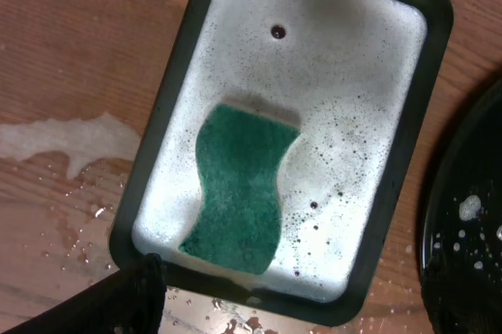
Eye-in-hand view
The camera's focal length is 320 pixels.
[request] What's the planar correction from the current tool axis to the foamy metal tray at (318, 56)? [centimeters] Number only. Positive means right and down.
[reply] (2.0, -3.7)
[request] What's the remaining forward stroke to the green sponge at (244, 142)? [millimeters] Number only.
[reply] 156
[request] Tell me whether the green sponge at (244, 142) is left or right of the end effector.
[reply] left
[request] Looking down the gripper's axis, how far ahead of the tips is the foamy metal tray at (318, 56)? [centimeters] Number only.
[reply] 19.3
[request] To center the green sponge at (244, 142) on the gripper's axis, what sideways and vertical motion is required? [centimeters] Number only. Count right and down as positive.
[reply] (-3.9, 2.2)
